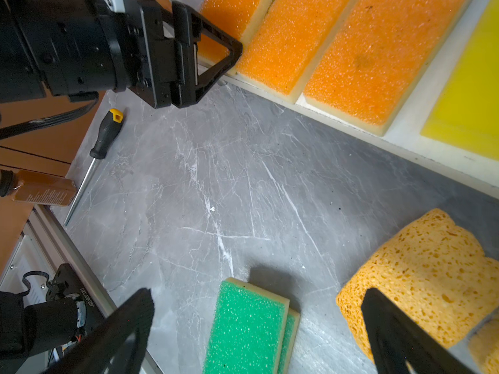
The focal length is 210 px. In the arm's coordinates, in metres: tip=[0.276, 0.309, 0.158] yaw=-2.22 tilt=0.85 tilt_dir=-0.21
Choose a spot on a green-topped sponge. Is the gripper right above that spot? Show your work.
Green-topped sponge: pixel (245, 344)
Where the gripper would land: (319, 265)
Error right in the image ≈ -0.063 m
Error up in the image ≈ -0.061 m
Image right, in the arm's axes = (cos(yaw), sin(yaw)) = (cos(-2.22), sin(-2.22)) = (-0.605, -0.797)
Image up, in the arm's axes = (-sin(yaw), cos(yaw)) = (0.797, -0.605)
Move = error right × image right + error up × image up = -0.063 × (-0.605, -0.797) + (-0.061) × (0.797, -0.605) = (-0.011, 0.087) m
New position = tip + move = (0.276, 0.309) + (-0.011, 0.087) = (0.265, 0.396) m
Length of the move = √((-0.011)² + 0.087²) = 0.088 m
Lined up (within 0.02 m)? 0.088 ≥ 0.02, so no
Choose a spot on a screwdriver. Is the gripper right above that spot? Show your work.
Screwdriver: pixel (111, 124)
Where the gripper would land: (319, 265)
Error right in the image ≈ -0.366 m
Error up in the image ≈ 0.227 m
Image right, in the arm's axes = (cos(yaw), sin(yaw)) = (cos(-2.22), sin(-2.22)) = (-0.605, -0.797)
Image up, in the arm's axes = (-sin(yaw), cos(yaw)) = (0.797, -0.605)
Move = error right × image right + error up × image up = -0.366 × (-0.605, -0.797) + 0.227 × (0.797, -0.605) = (0.402, 0.154) m
New position = tip + move = (0.276, 0.309) + (0.402, 0.154) = (0.678, 0.463) m
Length of the move = √(0.402² + 0.154²) = 0.430 m
Lined up (within 0.02 m)? 0.430 ≥ 0.02, so no
